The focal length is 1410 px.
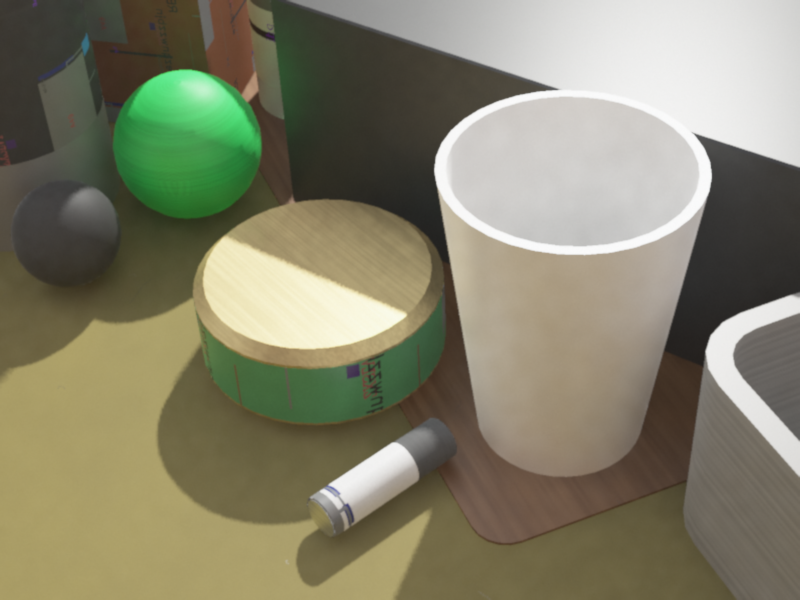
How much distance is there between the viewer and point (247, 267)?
1.564ft

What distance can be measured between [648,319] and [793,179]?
2.45 inches

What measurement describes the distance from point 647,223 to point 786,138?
0.159 feet

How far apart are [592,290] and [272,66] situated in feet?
0.819

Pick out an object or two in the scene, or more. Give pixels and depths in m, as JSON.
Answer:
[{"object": "can", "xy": [321, 311], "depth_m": 0.459}, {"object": "cup", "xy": [562, 306], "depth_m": 0.387}]

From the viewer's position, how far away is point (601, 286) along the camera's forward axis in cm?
38.1

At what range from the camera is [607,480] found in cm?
44.6

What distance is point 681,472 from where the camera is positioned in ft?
1.467

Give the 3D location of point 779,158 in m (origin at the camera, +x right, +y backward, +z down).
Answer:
(0.112, -0.415, -0.042)

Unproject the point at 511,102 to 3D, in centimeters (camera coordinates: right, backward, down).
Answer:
(3.4, -42.6, -6.0)

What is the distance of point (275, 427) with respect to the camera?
47.0 cm

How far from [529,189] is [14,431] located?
19.0 centimetres

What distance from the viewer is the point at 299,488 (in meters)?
0.450

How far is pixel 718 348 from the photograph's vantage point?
0.391 meters

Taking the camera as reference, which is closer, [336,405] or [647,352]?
[647,352]

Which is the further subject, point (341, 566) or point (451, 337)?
point (451, 337)

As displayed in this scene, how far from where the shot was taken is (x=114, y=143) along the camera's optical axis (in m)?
0.535

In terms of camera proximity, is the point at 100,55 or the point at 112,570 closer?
the point at 112,570
